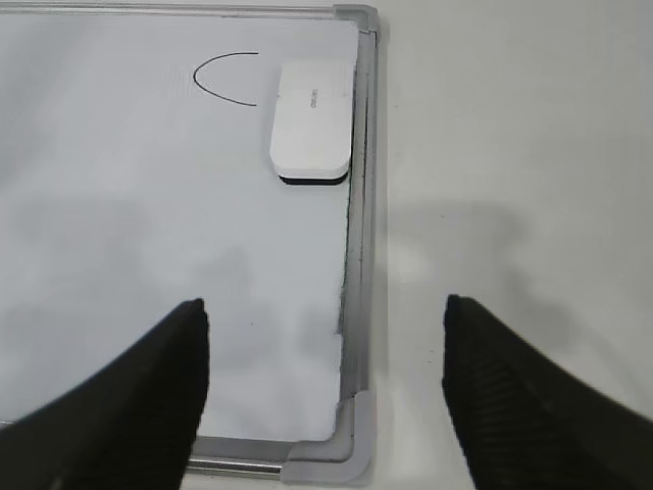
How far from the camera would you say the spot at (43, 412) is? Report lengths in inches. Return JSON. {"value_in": 2.9}
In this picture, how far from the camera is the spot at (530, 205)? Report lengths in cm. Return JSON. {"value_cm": 39.4}
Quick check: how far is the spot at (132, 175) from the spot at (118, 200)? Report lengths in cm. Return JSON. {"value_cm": 2.6}
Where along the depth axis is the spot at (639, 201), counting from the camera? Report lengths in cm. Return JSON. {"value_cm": 39.5}
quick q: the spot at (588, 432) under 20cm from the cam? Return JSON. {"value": true}
